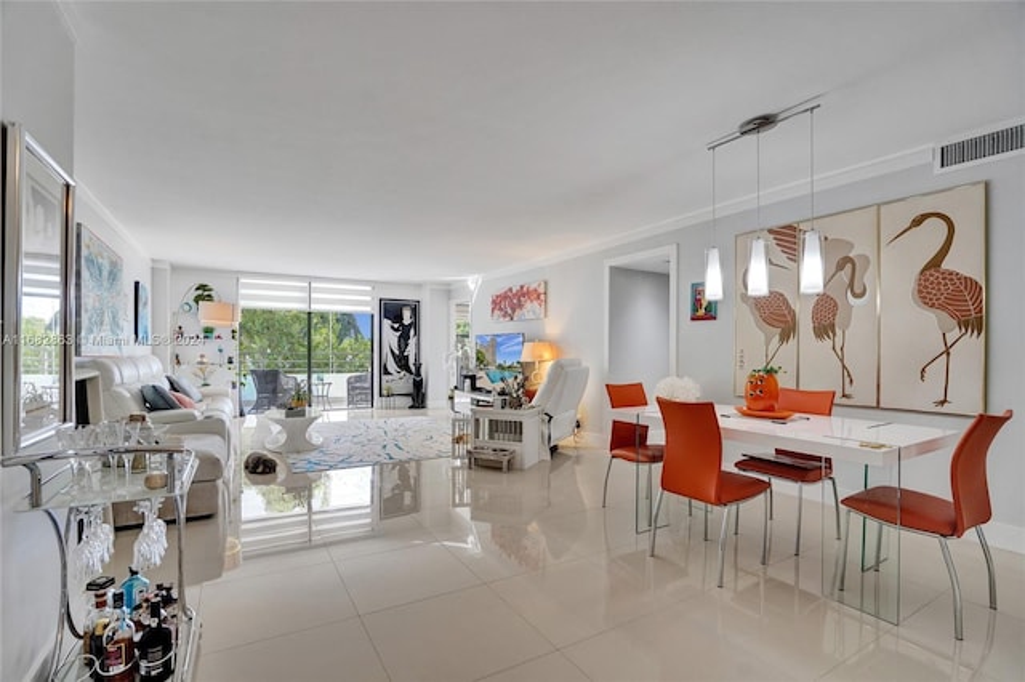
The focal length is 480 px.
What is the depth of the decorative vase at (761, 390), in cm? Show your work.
Opposite edges: (761, 369), (761, 411)
Physical size ≈ 26.6 cm
Size in pixels = 411 - 369 = 42 px
Depth = focal length * physical size / size in pixels = 480 * 26.6 / 42 = 304.0 cm
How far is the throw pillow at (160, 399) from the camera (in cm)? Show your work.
Opposite edges: (142, 401), (176, 401)
Physical size ≈ 30.2 cm
Size in pixels = 176 - 142 = 34 px
Depth = focal length * physical size / size in pixels = 480 * 30.2 / 34 = 426.4 cm
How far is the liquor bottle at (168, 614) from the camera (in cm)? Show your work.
Opposite edges: (163, 583), (174, 639)
Physical size ≈ 21.5 cm
Size in pixels = sqrt((174 - 163)^2 + (639 - 583)^2) = 57 px
Depth = focal length * physical size / size in pixels = 480 * 21.5 / 57 = 181.1 cm
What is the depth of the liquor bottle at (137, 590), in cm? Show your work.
Opposite edges: (147, 579), (125, 606)
Physical size ≈ 12.7 cm
Size in pixels = sqrt((147 - 125)^2 + (606 - 579)^2) = 35 px
Depth = focal length * physical size / size in pixels = 480 * 12.7 / 35 = 174.2 cm
